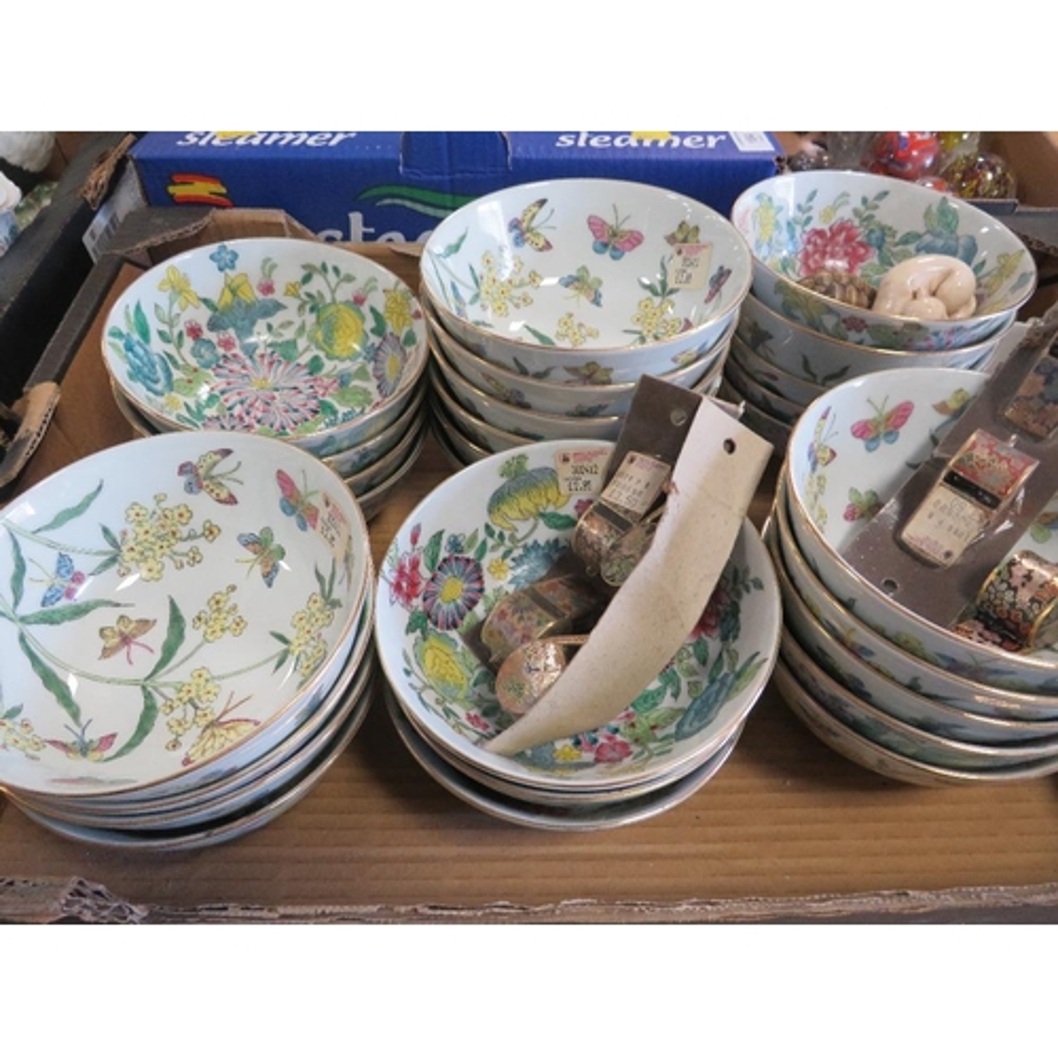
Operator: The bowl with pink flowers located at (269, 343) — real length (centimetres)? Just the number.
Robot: 15.4
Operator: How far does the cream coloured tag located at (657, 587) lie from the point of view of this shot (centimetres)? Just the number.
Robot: 46.2
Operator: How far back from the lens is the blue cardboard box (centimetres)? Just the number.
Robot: 62.8
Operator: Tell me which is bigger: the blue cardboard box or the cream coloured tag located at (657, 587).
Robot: blue cardboard box
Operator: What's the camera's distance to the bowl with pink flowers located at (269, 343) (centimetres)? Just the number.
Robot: 61.3
